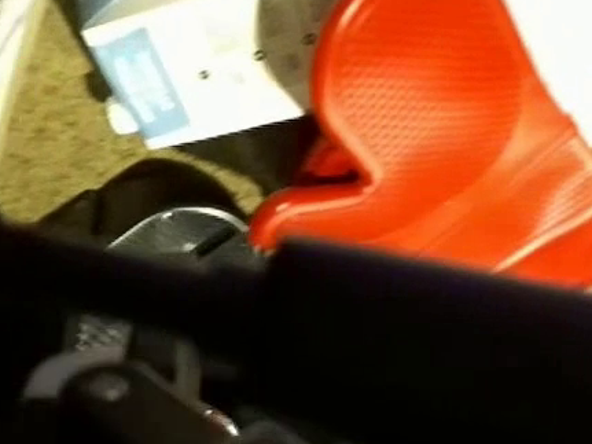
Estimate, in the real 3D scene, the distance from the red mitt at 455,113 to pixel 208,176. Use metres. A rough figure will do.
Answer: They're about 0.19 metres apart.
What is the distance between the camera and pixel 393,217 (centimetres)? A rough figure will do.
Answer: About 57 centimetres from the camera.
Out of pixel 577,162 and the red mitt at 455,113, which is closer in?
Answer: Closer: the red mitt at 455,113
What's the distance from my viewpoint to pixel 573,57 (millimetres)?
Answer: It's about 609 millimetres away.
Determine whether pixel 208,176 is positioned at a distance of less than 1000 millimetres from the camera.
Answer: yes
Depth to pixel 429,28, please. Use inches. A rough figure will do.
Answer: The depth is 19 inches.
